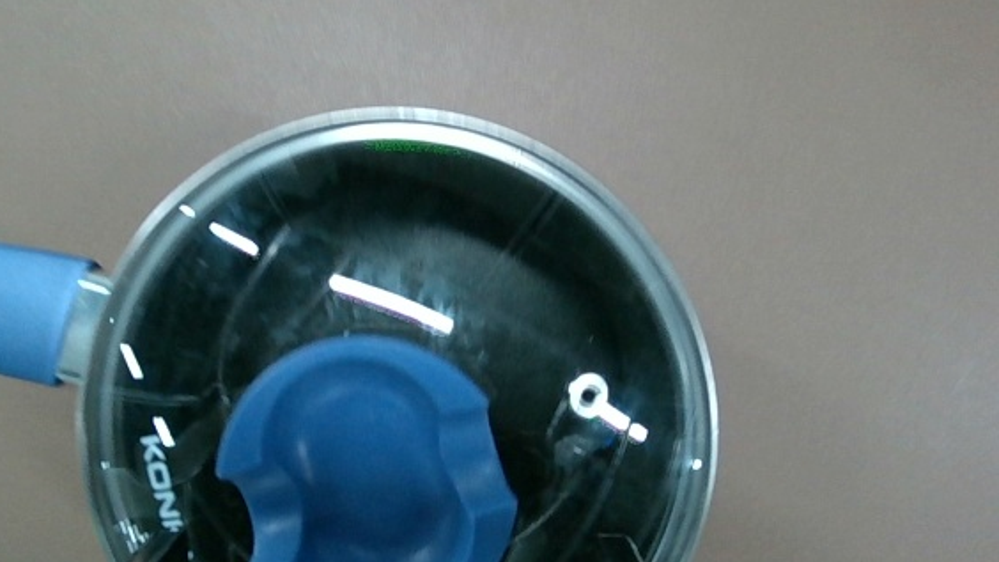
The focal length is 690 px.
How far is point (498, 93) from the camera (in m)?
0.270
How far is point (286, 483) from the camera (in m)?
0.147
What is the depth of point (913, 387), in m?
0.268
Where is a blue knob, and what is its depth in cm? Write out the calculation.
Position in the image: (365, 486)
Edge pixels: (252, 521), (494, 449)
Size in pixels = sqrt((494 - 252)^2 + (521 - 449)^2) = 252 px
Actual size: about 5.4 cm
Distance from the camera = focal length * actual size / size in pixels = 690 * 5.4 / 252 = 14.8 cm
